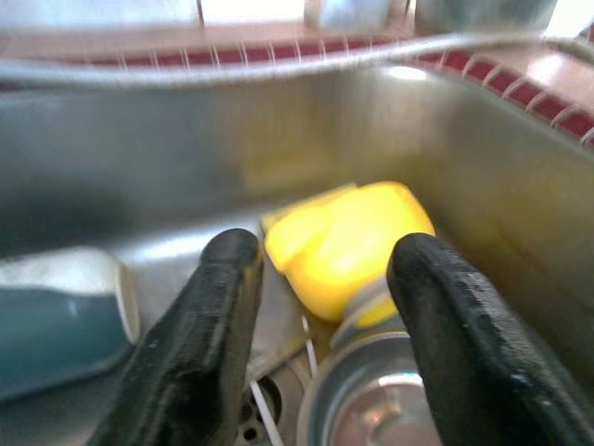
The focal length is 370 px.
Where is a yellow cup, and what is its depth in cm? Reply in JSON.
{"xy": [343, 237], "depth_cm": 21.5}
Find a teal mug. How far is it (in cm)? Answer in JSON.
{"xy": [56, 317], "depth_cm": 20.1}
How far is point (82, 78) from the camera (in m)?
0.215
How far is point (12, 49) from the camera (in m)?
0.239
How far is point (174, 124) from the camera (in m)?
0.248
